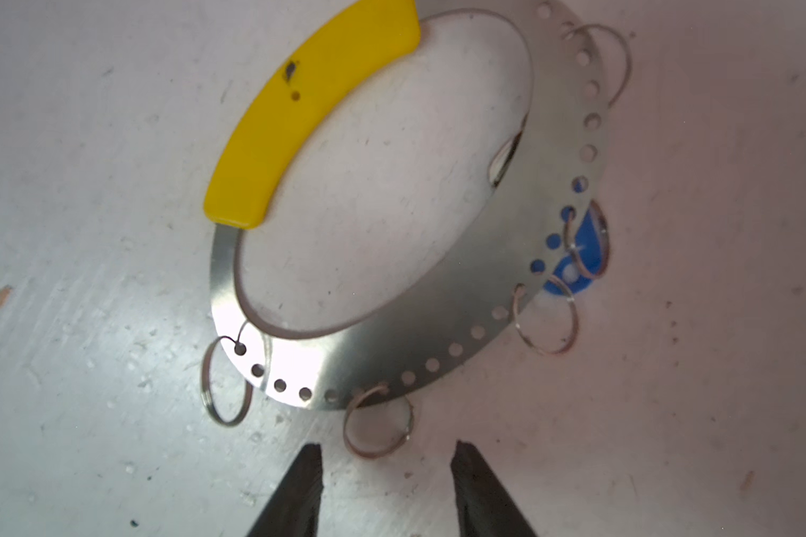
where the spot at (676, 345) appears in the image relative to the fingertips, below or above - above
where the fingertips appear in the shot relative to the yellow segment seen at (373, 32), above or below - below
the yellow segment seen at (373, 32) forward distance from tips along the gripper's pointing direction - 2.2 inches
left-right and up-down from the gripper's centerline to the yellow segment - 0.0 inches left, 3.8 inches up
